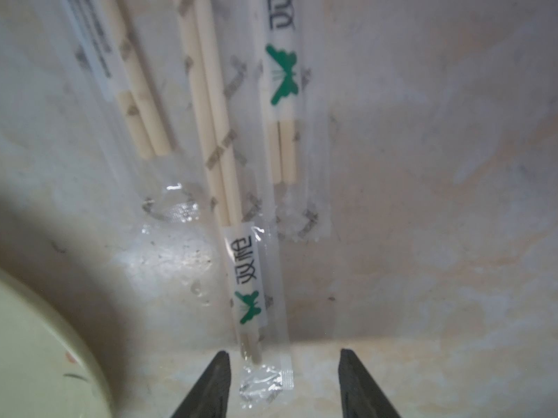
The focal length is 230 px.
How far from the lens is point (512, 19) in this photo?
2.73 inches

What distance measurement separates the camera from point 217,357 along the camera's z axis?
3.32 inches

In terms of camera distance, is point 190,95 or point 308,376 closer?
point 190,95

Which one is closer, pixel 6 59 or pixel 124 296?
pixel 6 59

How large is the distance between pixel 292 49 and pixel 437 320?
0.12 metres

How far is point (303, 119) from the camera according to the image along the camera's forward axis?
0.249 ft

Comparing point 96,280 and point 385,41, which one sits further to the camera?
point 96,280

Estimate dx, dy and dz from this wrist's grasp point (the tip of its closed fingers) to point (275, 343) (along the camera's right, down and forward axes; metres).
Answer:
(-0.005, 0.000, 0.009)

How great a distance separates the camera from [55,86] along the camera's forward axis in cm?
7.4

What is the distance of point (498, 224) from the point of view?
3.44 inches

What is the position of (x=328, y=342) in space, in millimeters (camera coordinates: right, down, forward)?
(22, 56, 102)

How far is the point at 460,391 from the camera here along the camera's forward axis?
4.43 inches

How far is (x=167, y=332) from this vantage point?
99mm

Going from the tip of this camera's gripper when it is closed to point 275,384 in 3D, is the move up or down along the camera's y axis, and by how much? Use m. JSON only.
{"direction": "down", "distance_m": 0.022}

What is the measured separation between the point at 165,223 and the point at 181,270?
0.72 inches

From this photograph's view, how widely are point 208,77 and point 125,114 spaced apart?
0.093 ft

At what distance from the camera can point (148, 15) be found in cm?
6.9

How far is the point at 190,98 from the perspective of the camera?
0.07 m

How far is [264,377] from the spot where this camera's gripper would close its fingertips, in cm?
2.5

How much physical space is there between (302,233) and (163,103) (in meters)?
0.06

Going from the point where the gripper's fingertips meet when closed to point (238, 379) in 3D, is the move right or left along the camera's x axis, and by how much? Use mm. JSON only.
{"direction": "left", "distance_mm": 23}

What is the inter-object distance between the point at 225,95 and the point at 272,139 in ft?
0.06

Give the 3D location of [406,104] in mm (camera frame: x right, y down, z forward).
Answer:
(41, -31, 76)

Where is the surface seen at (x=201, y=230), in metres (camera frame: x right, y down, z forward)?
(-0.029, 0.008, 0.087)

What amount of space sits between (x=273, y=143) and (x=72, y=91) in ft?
0.20
